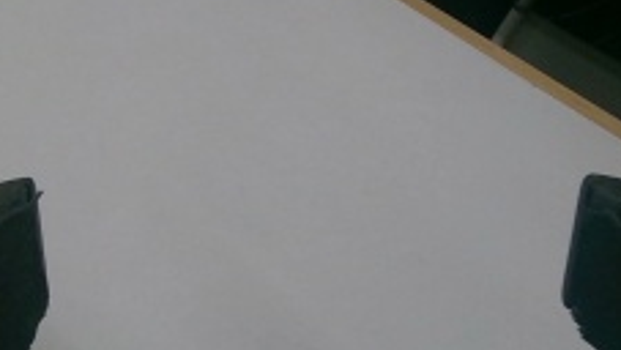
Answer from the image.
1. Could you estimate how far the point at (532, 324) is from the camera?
Maybe 24.3 cm.
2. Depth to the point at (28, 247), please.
Its depth is about 8.2 cm.
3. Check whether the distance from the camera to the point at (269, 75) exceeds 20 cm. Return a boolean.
True
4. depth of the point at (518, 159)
It's 34.2 cm away.
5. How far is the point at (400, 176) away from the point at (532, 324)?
8.3 cm or so.
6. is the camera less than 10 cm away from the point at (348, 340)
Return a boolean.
False
